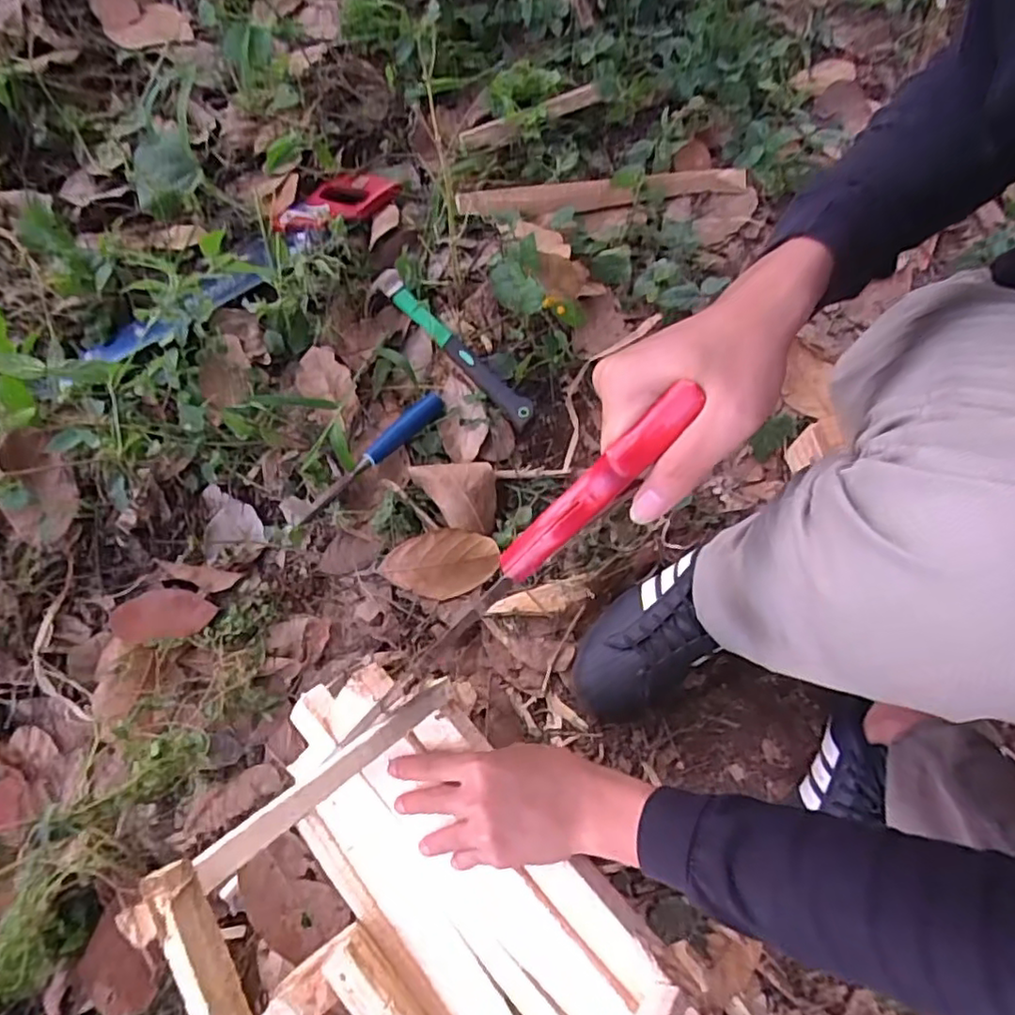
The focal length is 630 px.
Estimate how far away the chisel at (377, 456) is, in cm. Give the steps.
Endpoints: (298, 521), (445, 404)
Real size ≈ 20.4 cm
Apparent size = √((445 - 298)² + (521 - 404)²) = 188 px
Depth = focal length × real size / apparent size = 630 × 20.4 / 188 = 68.4 cm
